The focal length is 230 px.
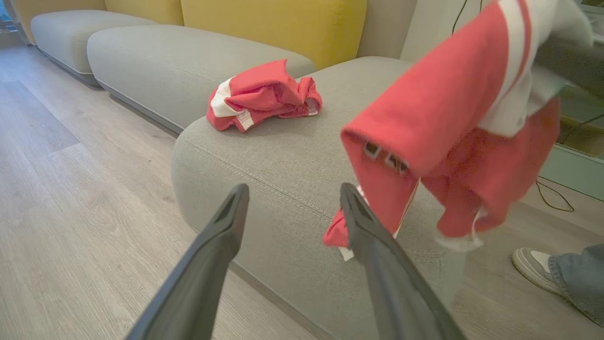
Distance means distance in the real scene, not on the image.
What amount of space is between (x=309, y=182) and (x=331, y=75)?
509mm

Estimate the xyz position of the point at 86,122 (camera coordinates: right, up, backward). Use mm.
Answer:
(-1058, 198, -1105)

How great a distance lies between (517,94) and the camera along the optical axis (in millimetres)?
142

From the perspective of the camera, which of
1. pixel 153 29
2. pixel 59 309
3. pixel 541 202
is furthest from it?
pixel 153 29

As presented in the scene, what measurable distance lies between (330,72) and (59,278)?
953 mm

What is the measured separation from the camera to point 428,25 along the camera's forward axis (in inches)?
45.80

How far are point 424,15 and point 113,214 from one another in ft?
5.198

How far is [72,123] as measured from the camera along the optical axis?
3.540ft

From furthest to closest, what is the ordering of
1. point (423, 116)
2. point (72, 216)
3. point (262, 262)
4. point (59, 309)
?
point (72, 216) → point (59, 309) → point (262, 262) → point (423, 116)

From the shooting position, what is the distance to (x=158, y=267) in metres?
0.574

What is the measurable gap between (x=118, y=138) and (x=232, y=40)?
2.261 ft

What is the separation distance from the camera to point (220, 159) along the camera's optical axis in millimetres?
411

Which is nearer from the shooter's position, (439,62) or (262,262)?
(439,62)

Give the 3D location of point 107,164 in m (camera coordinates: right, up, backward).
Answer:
(-0.740, -0.008, -0.869)

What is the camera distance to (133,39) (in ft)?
3.351

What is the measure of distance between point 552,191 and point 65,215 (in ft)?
6.116

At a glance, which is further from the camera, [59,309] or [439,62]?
[59,309]

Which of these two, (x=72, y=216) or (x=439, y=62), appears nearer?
(x=439, y=62)

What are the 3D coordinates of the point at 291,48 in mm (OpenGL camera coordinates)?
(-42, 566, -1147)

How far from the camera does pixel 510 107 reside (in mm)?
146

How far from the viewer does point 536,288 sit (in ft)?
2.044

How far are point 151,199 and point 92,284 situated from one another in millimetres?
286

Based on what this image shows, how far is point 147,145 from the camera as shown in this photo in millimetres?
992
